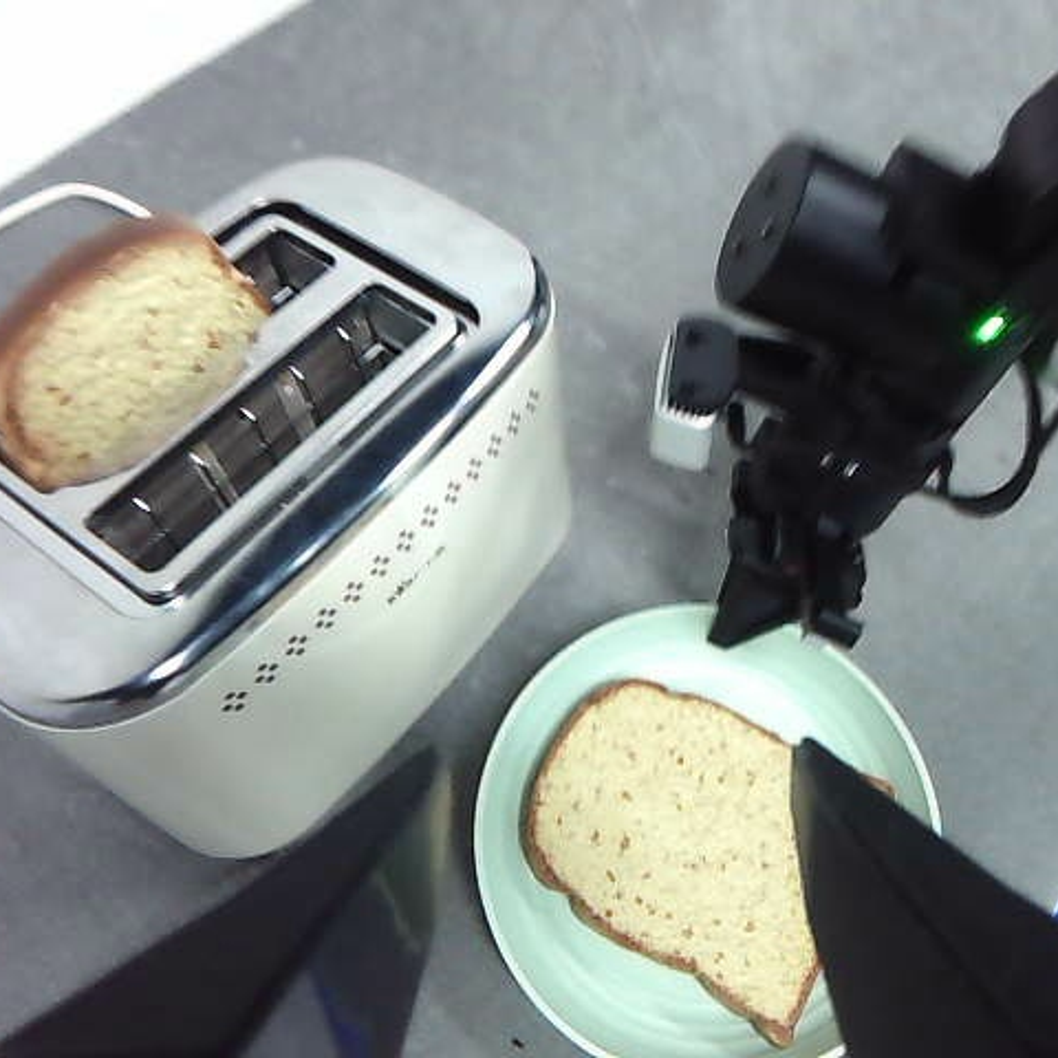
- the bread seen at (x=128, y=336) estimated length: 0.103 meters
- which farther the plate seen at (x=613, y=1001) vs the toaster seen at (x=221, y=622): the plate
